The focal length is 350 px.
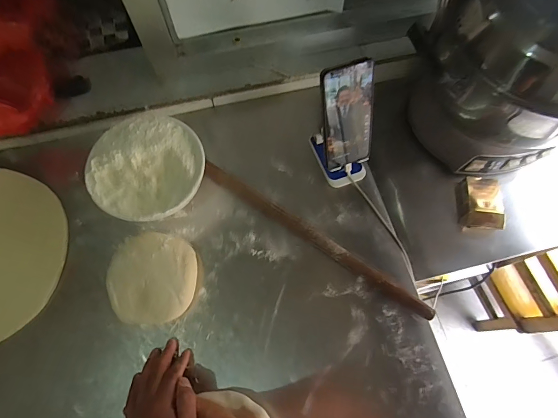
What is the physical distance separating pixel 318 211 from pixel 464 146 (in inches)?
10.82

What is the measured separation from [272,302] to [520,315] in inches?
35.33

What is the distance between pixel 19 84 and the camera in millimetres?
534

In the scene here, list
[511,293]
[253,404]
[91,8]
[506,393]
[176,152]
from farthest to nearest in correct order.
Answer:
[506,393], [511,293], [91,8], [176,152], [253,404]

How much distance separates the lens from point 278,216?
1.849 feet

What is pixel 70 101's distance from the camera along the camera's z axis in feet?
2.02

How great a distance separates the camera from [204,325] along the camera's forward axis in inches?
20.69

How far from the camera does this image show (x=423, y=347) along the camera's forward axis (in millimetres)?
511

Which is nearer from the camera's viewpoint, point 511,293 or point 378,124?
point 378,124

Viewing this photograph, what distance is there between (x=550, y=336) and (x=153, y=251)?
138.7cm

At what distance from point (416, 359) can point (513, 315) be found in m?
0.76

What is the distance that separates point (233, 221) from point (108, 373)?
0.29 metres

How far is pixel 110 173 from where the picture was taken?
1.739 ft

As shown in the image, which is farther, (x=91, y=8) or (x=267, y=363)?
(x=91, y=8)

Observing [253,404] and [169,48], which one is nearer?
[253,404]

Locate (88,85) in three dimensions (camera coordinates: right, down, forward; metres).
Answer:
(-0.346, -0.224, 0.631)

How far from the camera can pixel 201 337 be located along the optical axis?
0.52 m

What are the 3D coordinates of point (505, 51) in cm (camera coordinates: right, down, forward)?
(31.6, -22.0, 48.5)

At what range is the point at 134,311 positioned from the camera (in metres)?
0.50

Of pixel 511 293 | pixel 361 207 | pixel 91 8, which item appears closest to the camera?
pixel 361 207

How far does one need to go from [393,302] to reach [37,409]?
1.770 ft

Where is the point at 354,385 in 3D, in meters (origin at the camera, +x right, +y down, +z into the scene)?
(0.106, 0.249, 0.490)

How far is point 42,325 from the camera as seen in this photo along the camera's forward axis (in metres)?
0.53
